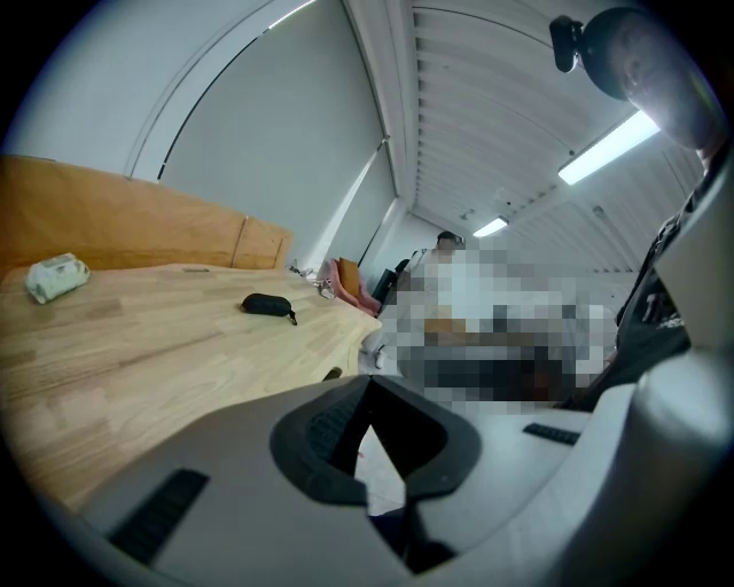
Comparing pixel (349, 267) and pixel (353, 178), the smaller distance from the camera belongs to pixel (353, 178).
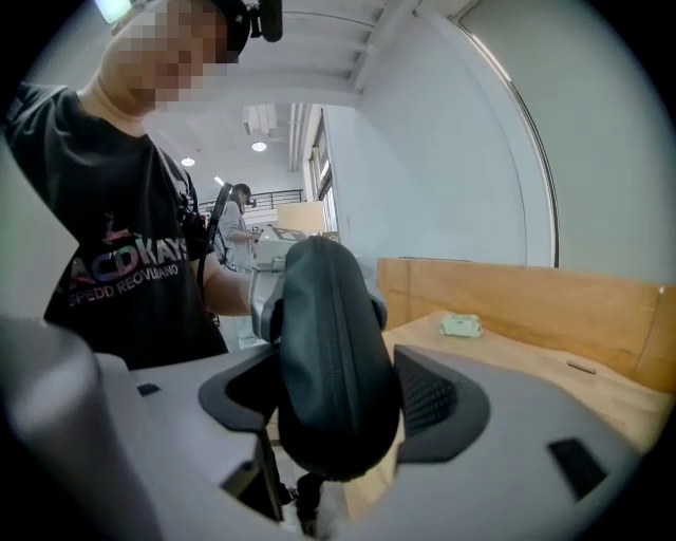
Comparing pixel (405, 211) and pixel (365, 219), the smaller distance from the camera belongs to pixel (405, 211).
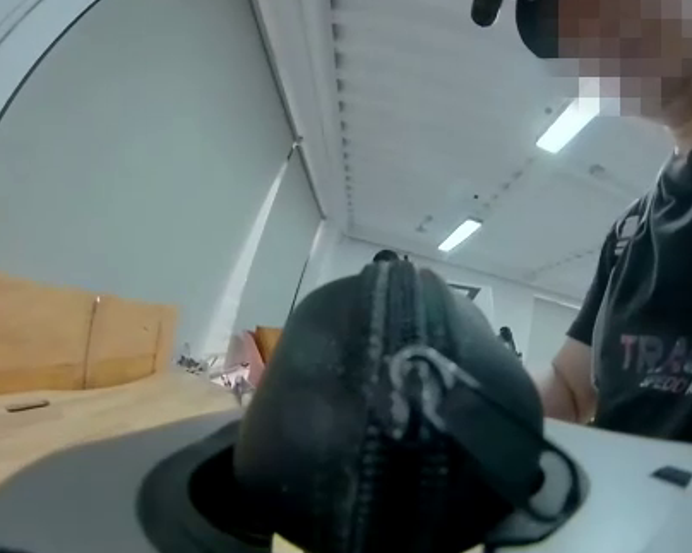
Comparing pixel (238, 344) and pixel (175, 96), the smaller distance from the camera belongs to pixel (175, 96).
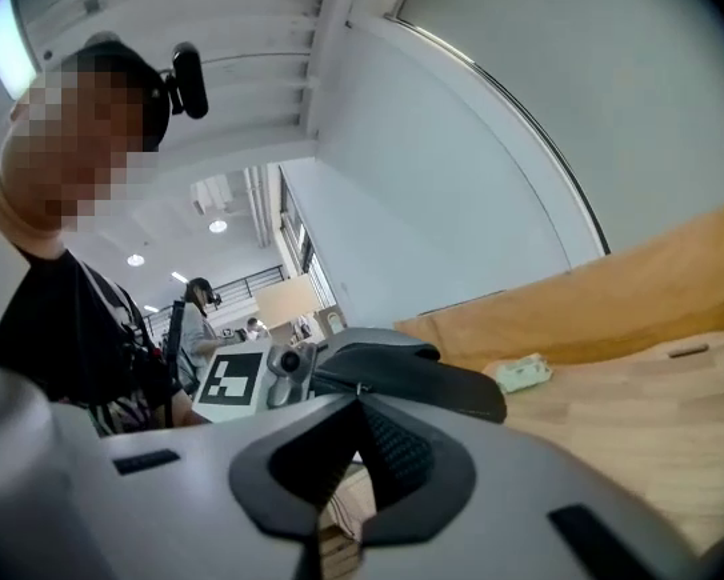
Comparing pixel (420, 283) and pixel (456, 212), the smaller distance from the camera belongs to pixel (456, 212).
